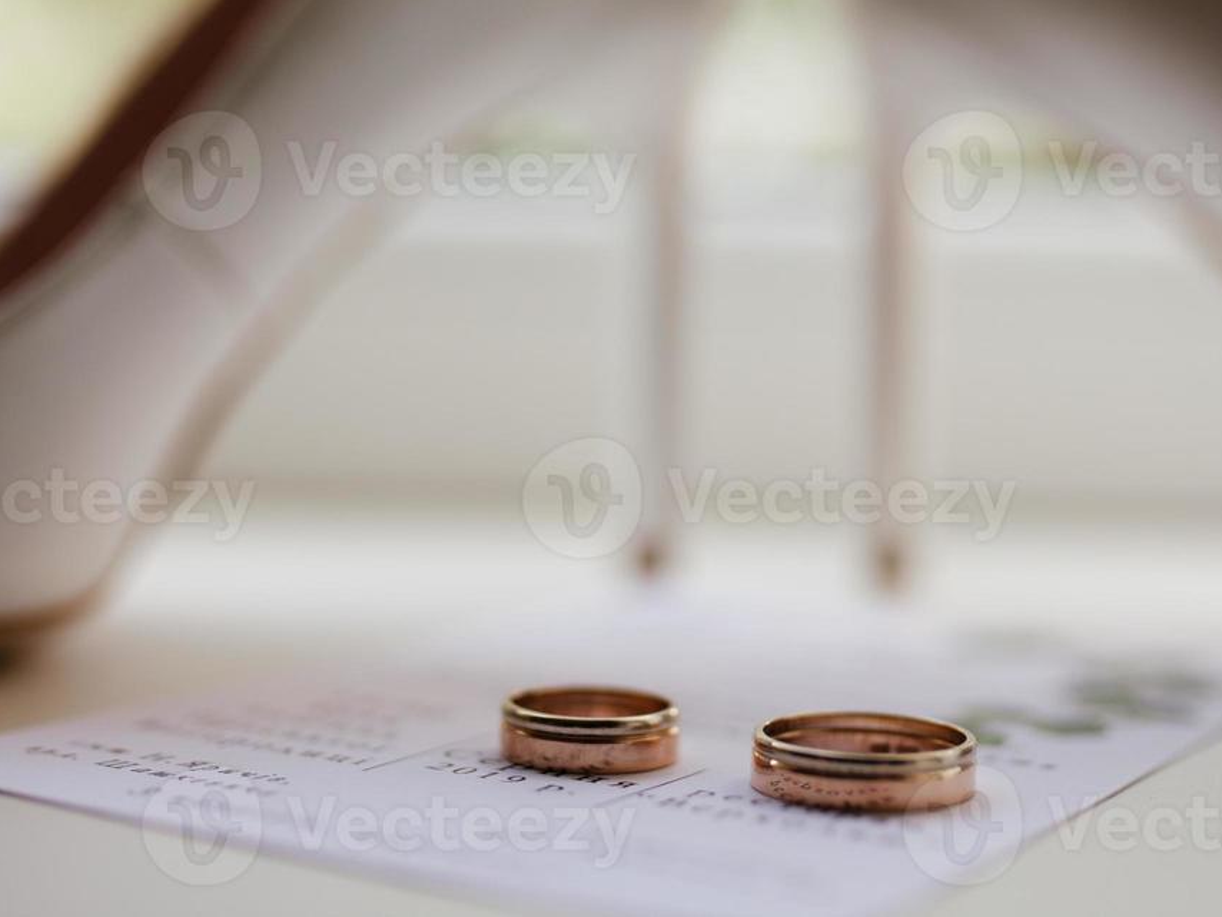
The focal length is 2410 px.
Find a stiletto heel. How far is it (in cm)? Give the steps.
Location: (658, 289)
Edges: (646, 575), (671, 29)
Size in the image = √((671 - 646)² + (575 - 29)²) = 547 px
Physical size ≈ 8.8 cm
Depth = focal length · physical size / size in the image = 2410 · 8.8 / 547 = 38.8 cm
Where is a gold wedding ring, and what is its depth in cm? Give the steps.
Location: (864, 763)
Edges: (756, 758), (972, 766)
Size in the image = √((972 - 756)² + (766 - 758)²) = 216 px
Physical size ≈ 2.2 cm
Depth = focal length · physical size / size in the image = 2410 · 2.2 / 216 = 24.5 cm
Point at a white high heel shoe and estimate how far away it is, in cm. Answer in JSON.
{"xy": [176, 226], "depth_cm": 30.5}
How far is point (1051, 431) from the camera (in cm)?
47.3
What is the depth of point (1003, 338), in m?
0.475
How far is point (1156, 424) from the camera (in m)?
0.471
